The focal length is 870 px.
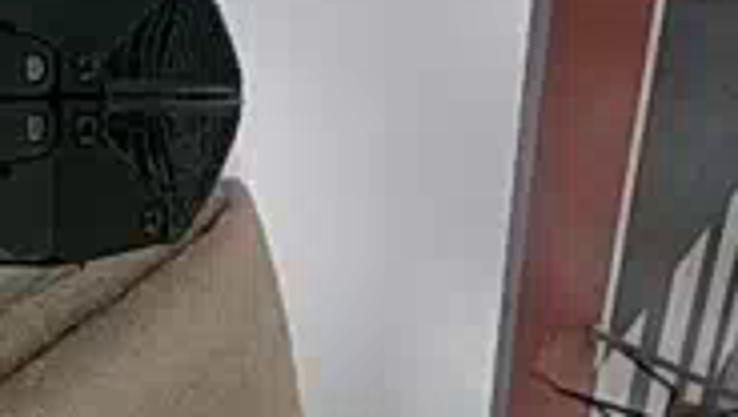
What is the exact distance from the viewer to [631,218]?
3688mm

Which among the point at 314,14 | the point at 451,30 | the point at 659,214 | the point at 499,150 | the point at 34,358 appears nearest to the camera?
the point at 34,358

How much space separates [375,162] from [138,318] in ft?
0.558

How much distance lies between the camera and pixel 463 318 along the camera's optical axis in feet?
2.075

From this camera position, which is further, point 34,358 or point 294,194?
point 294,194

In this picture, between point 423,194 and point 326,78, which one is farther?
point 423,194

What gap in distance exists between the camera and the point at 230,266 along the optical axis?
1.189 feet

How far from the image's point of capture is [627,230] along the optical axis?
368.9cm

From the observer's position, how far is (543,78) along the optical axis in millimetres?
2686

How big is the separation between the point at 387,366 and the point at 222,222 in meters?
0.235

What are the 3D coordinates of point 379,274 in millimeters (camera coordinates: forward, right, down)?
(516, 8, 37)

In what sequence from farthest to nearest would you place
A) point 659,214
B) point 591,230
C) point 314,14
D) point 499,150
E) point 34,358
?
1. point 659,214
2. point 591,230
3. point 499,150
4. point 314,14
5. point 34,358

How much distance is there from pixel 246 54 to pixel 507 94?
0.240m

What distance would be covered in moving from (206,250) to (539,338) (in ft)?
10.322

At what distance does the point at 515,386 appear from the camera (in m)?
3.346

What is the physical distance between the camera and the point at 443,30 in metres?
0.475

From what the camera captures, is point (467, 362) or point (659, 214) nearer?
point (467, 362)

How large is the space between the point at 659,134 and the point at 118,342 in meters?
3.591

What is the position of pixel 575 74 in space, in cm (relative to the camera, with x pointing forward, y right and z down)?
(284.0, 69.2, -44.9)

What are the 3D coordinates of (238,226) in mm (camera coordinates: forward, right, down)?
(366, -50, 6)

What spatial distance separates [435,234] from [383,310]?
0.058 meters

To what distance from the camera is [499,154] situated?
587 mm

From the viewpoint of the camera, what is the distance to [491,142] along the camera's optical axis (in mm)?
569
